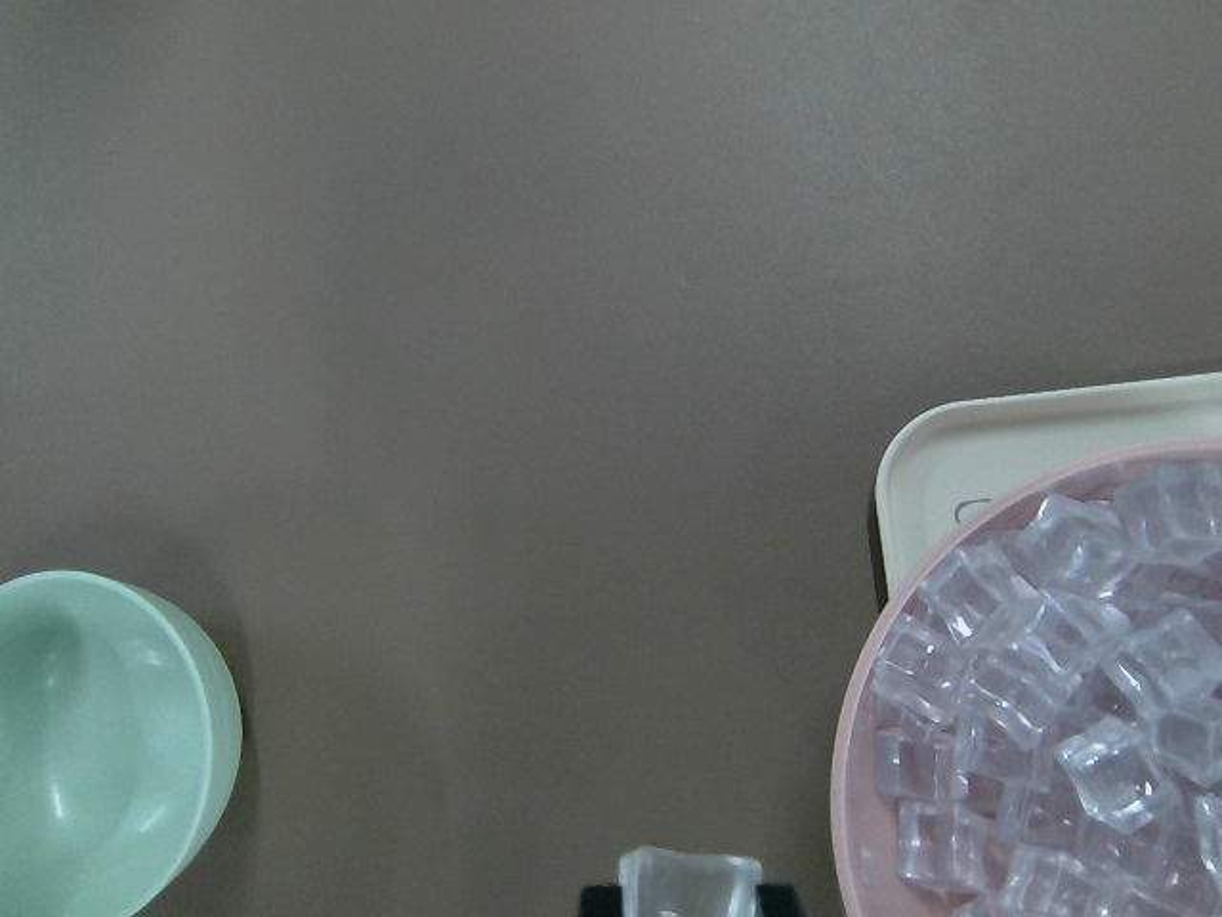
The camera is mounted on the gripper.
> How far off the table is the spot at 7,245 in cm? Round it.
0 cm
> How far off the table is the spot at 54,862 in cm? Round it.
3 cm
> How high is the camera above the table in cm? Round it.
35 cm
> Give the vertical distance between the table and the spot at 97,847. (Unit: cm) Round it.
2 cm
